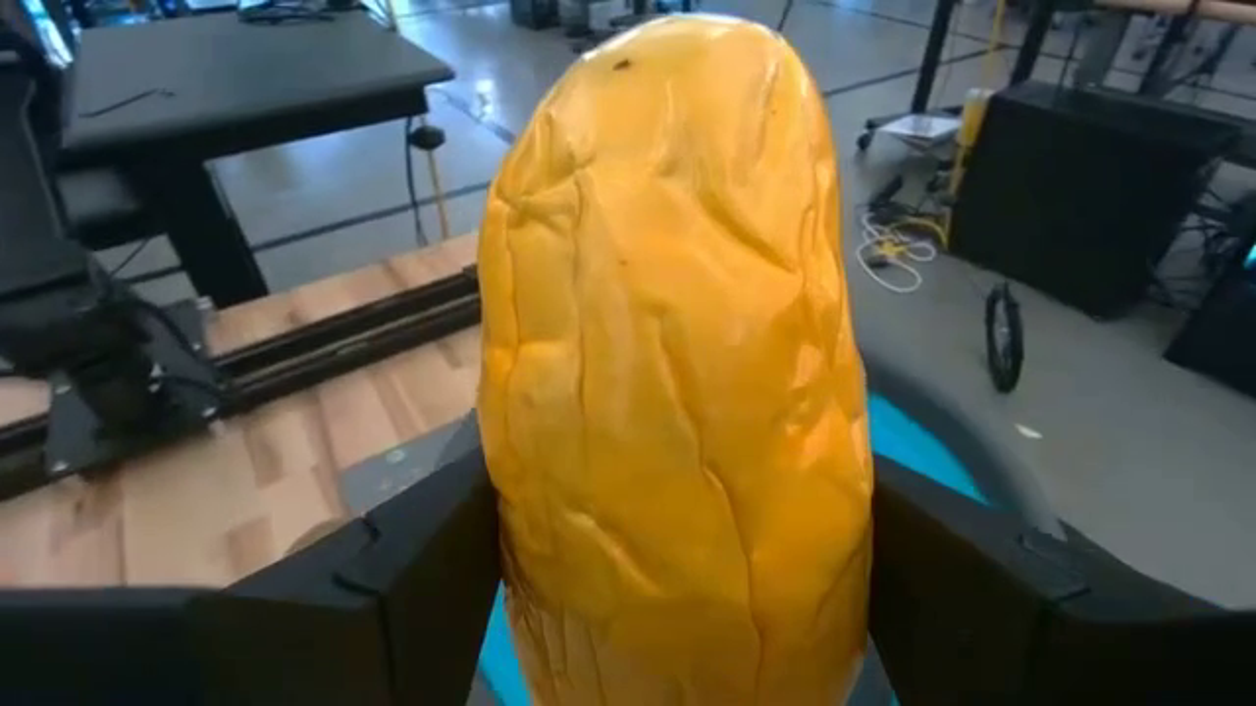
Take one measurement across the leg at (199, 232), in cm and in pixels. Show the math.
Actual span ≈ 8.0 cm
Edges: (174, 247), (230, 216)
Apparent span = √((230 - 174)² + (247 - 216)²) = 64 px
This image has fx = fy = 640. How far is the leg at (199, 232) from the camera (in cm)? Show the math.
Depth = focal length · actual span / apparent span = 640 · 8.0 / 64 = 80.0 cm
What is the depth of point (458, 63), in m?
4.32
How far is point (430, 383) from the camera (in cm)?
59.9
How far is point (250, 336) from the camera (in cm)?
64.9
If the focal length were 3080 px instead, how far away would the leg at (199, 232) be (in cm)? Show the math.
Depth = focal length · actual span / apparent span = 3080 · 8.0 / 64 = 385.0 cm
